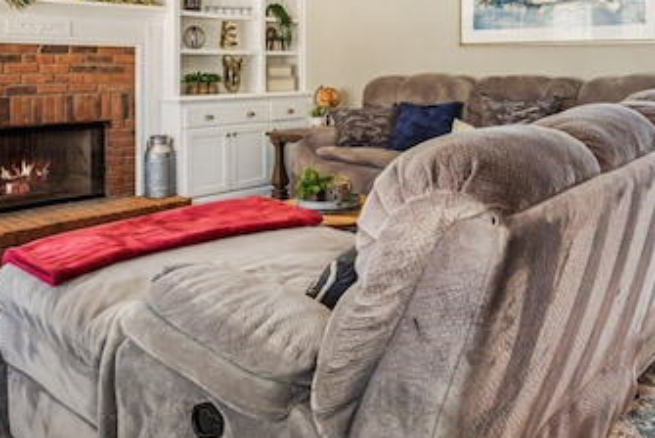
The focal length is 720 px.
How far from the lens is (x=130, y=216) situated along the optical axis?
5070 mm

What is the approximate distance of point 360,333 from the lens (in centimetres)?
108

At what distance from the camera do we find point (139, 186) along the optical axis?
18.3 ft

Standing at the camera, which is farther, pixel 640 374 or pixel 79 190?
pixel 79 190

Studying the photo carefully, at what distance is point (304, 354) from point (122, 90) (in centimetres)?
461

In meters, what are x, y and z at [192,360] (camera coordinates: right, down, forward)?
(-0.24, 0.25, 1.37)

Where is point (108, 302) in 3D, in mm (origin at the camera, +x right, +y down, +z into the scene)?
(-512, 192, 1797)

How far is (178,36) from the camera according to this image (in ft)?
17.9

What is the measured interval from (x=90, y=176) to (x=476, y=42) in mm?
3007

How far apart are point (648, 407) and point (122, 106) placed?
435 cm

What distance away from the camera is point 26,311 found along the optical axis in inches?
77.3

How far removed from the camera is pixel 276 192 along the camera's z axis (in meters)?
5.75

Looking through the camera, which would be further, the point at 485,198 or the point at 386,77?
the point at 386,77

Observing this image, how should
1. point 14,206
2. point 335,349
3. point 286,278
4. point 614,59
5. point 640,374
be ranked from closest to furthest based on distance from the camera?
point 335,349
point 286,278
point 640,374
point 614,59
point 14,206

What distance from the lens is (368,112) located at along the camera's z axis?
5.06m

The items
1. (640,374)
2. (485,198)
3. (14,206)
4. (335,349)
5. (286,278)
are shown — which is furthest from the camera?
(14,206)

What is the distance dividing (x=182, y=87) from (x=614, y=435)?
435cm

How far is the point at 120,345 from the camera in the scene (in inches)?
64.2

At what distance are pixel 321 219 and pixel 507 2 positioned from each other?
9.12 ft

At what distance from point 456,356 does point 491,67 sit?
425 cm

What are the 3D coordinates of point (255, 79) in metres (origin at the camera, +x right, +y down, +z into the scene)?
(-0.60, -1.19, 6.08)

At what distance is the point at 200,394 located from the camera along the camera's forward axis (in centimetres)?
144

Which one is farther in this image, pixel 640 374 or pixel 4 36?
pixel 4 36
